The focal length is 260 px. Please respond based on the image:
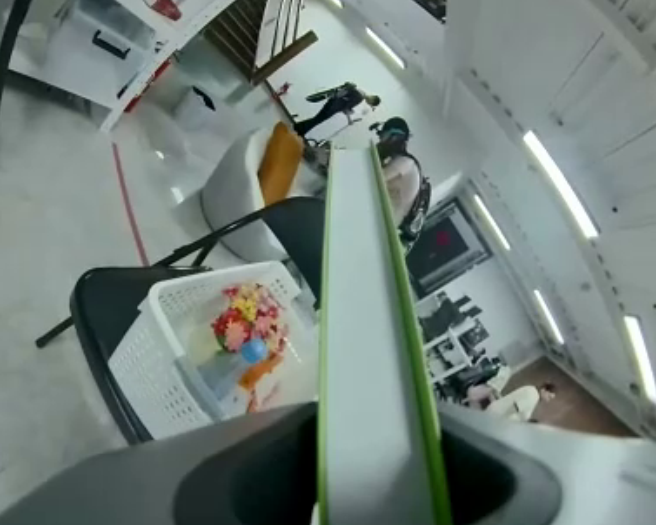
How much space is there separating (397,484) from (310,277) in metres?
0.591

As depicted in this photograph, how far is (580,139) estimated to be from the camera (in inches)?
67.14

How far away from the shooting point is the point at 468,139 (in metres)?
3.839

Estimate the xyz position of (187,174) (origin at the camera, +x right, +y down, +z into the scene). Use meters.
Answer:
(-0.913, -0.565, 1.579)

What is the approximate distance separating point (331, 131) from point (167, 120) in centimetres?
335.8

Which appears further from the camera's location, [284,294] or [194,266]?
[194,266]

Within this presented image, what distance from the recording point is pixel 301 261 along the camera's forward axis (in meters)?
0.652

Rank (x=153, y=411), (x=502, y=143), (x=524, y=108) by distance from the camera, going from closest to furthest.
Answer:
(x=153, y=411) < (x=524, y=108) < (x=502, y=143)

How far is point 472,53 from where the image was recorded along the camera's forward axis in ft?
7.969

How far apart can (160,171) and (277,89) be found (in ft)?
14.705

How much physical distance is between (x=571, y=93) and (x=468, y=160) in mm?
2399

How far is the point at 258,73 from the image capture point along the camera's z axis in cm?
369.9

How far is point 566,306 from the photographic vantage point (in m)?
3.701

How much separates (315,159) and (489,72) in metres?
2.915

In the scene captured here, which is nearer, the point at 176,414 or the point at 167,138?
the point at 176,414

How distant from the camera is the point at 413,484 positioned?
58mm

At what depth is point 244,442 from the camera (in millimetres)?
66

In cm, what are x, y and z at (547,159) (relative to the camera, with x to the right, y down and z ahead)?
(199.1, -99.5, 185.2)

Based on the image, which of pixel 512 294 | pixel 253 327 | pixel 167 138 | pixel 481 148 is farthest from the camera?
pixel 512 294

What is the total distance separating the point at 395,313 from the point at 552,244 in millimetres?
4754

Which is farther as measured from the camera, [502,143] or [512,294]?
[512,294]

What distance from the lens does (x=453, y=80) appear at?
2.938 meters

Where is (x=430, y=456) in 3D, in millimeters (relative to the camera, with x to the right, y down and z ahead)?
(29, 57, 62)
